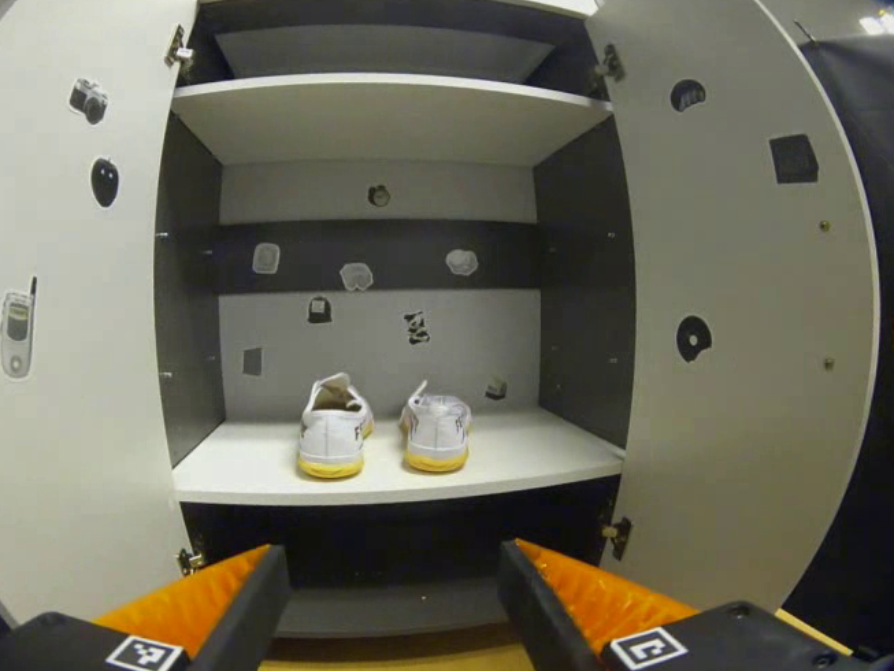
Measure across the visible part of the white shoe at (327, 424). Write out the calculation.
Real span ≈ 6.8 cm
Opposite edges: (303, 421), (371, 430)
Span in pixels = √((371 - 303)² + (430 - 421)²) = 69 px
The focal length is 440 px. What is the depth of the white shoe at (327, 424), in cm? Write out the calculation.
Depth = focal length · real span / span in pixels = 440 · 6.8 / 69 = 43.4 cm
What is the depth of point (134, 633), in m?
0.072
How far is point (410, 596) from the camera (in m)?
0.426
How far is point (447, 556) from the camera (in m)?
0.510
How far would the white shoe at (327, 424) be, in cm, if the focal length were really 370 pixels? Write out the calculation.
Depth = focal length · real span / span in pixels = 370 · 6.8 / 69 = 36.5 cm
